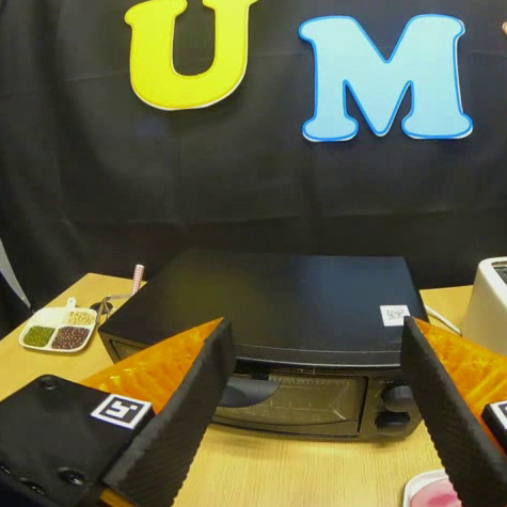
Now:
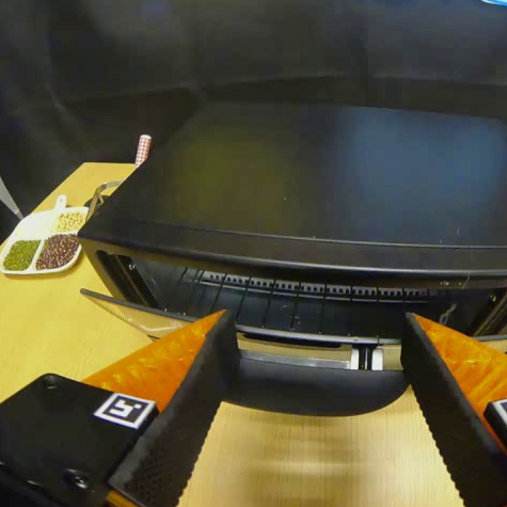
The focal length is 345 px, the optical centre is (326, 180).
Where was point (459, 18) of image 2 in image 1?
[393, 155]
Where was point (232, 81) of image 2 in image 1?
[209, 218]
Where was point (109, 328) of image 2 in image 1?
hidden
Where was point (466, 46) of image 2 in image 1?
[402, 180]
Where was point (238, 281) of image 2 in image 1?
hidden
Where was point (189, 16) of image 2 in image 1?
[173, 161]
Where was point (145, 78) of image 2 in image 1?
[139, 209]
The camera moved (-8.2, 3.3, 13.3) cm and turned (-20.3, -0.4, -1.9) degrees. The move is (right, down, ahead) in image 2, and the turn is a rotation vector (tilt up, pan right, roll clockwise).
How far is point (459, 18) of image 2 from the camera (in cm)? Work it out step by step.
In image 1: (393, 155)
Lens distortion: too large to triangulate
Estimated depth ≈ 49.9 cm
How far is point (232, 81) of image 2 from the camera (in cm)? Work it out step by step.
In image 1: (209, 218)
Lens distortion: too large to triangulate
Estimated depth ≈ 56.8 cm
